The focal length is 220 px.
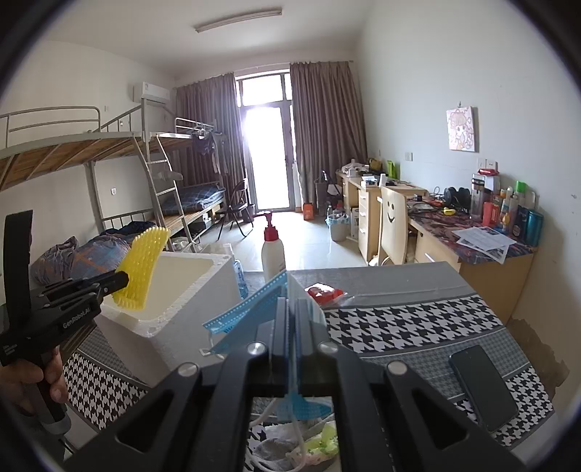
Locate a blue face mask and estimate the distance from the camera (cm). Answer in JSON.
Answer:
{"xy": [247, 316], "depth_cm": 15.1}

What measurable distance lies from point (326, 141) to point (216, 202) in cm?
205.1

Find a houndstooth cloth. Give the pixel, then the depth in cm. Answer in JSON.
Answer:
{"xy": [411, 327], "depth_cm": 34.6}

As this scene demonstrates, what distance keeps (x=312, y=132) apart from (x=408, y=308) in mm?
3565

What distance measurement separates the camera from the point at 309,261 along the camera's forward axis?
2236 millimetres

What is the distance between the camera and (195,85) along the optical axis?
3004 mm

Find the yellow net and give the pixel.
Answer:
(143,263)

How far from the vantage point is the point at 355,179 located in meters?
2.277

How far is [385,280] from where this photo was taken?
19.66 inches

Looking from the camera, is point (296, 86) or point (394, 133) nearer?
point (394, 133)

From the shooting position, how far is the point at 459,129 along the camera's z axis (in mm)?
984

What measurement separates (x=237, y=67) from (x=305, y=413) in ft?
14.374

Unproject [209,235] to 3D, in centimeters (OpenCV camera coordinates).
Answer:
(-121.2, -18.5, 315.9)

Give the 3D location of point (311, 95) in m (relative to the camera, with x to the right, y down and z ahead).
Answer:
(0.333, -2.526, 3.062)

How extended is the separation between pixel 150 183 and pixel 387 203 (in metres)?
1.819

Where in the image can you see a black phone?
[483,386]

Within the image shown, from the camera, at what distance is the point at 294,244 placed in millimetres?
2653

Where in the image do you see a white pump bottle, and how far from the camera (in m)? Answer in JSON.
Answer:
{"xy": [273, 250], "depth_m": 0.393}

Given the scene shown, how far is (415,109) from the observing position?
4.957 ft

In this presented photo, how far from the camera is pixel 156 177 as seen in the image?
1816 millimetres

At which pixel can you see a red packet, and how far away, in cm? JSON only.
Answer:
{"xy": [324, 292], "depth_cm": 44.2}

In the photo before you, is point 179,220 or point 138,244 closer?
point 138,244

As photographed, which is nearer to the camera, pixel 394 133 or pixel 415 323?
pixel 415 323
